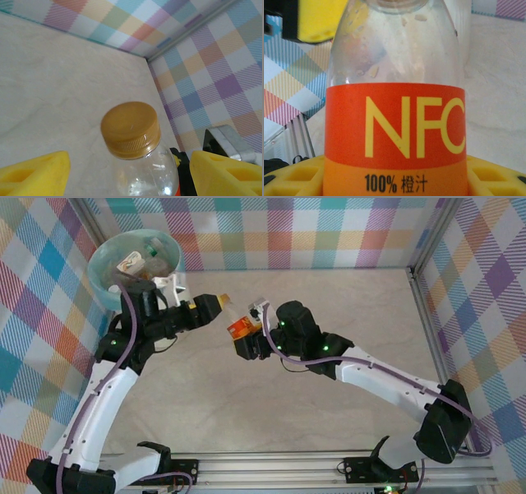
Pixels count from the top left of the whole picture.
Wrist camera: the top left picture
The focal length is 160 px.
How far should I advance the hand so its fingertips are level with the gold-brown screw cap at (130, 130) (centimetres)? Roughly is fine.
About 1 centimetre.
